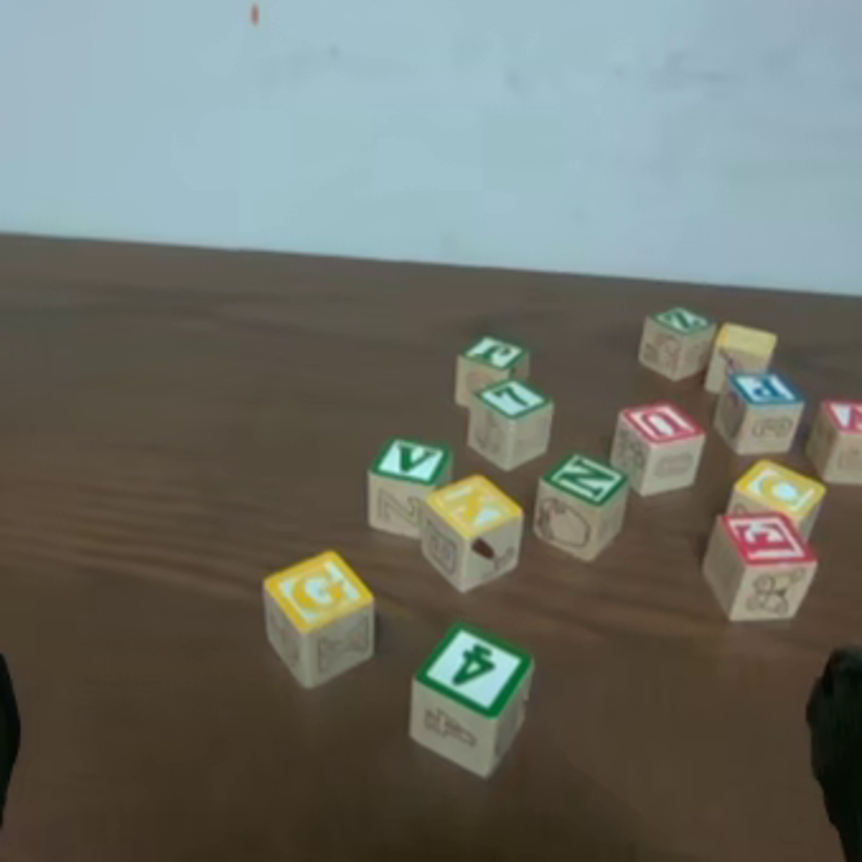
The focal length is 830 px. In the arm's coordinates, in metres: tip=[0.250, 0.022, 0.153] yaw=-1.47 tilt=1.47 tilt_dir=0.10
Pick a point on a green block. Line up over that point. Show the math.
Green block: at (474, 695)
Where the gripper would land: below the picture
Error right in the picture ≈ 0.026 m
Error up in the picture ≈ 0.108 m
Picture right, in the arm's axes = (cos(yaw), sin(yaw)) = (cos(-1.47), sin(-1.47)) = (0.101, -0.995)
Picture up, in the arm's axes = (-sin(yaw), cos(yaw)) = (0.995, 0.101)
Move = error right × picture right + error up × picture up = 0.026 × (0.101, -0.995) + 0.108 × (0.995, 0.101) = (0.110, -0.015) m
Target = tip + move = (0.250, 0.022) + (0.110, -0.015) = (0.360, 0.007) m
Distance to move = √(0.110² + (-0.015)²) = 0.111 m
Lined up already (within 0.02 m)? 0.111 ≥ 0.02, so no
